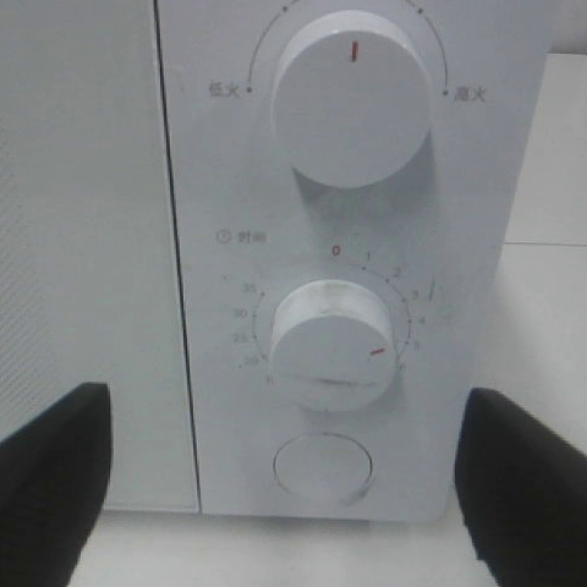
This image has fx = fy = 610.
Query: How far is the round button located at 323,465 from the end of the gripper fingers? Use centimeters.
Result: 10.7
